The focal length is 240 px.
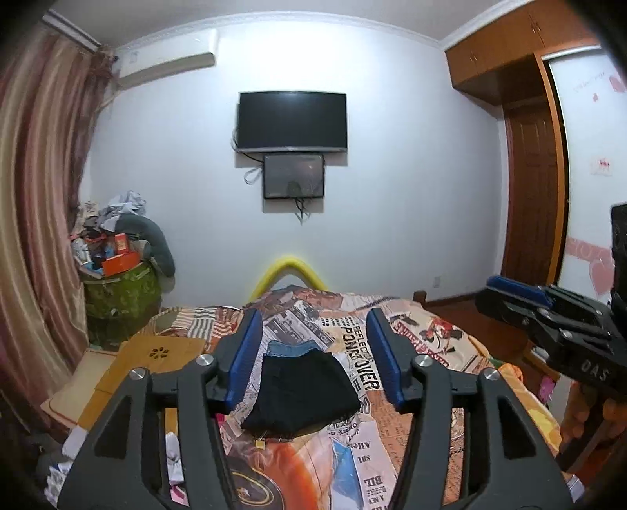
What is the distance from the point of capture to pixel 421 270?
1.901m

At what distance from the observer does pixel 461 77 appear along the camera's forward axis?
136.5cm

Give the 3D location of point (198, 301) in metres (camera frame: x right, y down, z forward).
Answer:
(-0.881, 0.364, 1.649)

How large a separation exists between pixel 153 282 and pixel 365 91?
6.814 ft

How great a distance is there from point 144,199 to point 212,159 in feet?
1.980

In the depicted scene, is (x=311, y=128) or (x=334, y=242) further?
(x=334, y=242)

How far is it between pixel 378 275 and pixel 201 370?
6.060 feet

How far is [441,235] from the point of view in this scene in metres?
1.850

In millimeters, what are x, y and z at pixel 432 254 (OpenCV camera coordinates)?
(1003, 9, 1882)

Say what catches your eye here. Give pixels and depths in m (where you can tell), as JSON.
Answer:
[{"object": "TV", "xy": [292, 120], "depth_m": 1.401}, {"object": "wooden board", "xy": [156, 353], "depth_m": 0.665}, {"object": "patterned bedspread", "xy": [434, 338], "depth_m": 0.684}, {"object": "curtain", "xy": [35, 196]}, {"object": "wooden wardrobe", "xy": [521, 177]}]

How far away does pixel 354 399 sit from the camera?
1.478 feet

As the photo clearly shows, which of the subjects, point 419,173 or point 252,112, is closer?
point 252,112

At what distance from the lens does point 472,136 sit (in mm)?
1680

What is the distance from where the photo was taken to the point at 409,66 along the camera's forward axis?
4.760ft

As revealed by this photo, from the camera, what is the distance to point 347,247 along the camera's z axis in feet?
5.705

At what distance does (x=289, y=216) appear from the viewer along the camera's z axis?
162.1 centimetres

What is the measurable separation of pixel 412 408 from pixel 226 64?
6.510 feet
